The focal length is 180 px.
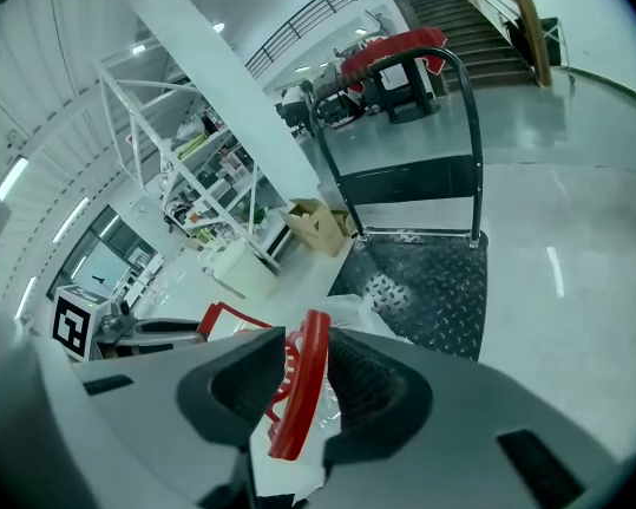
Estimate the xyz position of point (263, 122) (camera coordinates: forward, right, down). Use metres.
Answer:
(0.926, -0.335, -0.835)

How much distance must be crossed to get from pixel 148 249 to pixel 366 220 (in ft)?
20.016

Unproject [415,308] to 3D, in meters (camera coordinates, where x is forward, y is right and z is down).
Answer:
(0.576, 0.341, 0.191)

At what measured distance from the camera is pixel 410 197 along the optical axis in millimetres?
565

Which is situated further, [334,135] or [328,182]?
[334,135]

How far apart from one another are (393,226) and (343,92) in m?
2.551

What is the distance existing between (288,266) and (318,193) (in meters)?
0.615

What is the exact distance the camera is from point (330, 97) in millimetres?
2214

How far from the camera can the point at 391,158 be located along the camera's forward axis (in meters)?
1.136

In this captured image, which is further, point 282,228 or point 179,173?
point 282,228

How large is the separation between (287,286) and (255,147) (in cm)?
97.5

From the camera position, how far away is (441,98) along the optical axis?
4.584 feet

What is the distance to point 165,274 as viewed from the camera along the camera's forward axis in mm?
3724

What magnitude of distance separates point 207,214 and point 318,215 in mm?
788

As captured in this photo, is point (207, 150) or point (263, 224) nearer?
point (207, 150)

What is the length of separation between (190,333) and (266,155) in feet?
3.805

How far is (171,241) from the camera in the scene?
417.5 cm

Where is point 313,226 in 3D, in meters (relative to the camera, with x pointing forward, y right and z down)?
(0.997, -0.026, -0.159)

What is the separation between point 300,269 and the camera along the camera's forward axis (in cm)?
128.3

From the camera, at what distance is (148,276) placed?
3885 mm

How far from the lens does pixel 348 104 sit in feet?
7.471

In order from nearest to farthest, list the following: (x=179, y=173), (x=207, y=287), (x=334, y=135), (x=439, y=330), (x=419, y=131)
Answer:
(x=439, y=330) → (x=179, y=173) → (x=419, y=131) → (x=207, y=287) → (x=334, y=135)

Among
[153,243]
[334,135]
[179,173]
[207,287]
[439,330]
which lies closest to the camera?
[439,330]
